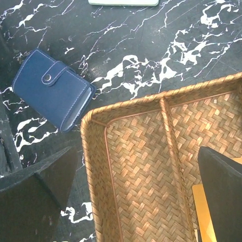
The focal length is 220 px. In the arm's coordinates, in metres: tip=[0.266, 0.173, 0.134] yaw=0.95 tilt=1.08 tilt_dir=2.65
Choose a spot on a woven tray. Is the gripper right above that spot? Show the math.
Woven tray: at (93, 136)
Going straight down, the gripper lands at: (155, 156)
Gap right in the picture: about -0.063 m
Gap up in the picture: about 0.021 m
Picture right, in the arm's axes = (cos(yaw), sin(yaw)) = (cos(0.95), sin(0.95)) = (0.582, 0.813)
Picture up, in the arm's axes = (-sin(yaw), cos(yaw)) = (-0.813, 0.582)
Move = gap right * picture right + gap up * picture up = -0.063 * (0.582, 0.813) + 0.021 * (-0.813, 0.582) = (-0.054, -0.039) m
Target = tip + move = (0.266, 0.173) + (-0.054, -0.039) = (0.212, 0.134) m
Distance to move = sqrt((-0.054)^2 + (-0.039)^2) = 0.067 m
Lined up (within 0.02 m)? 0.067 >= 0.02, so no
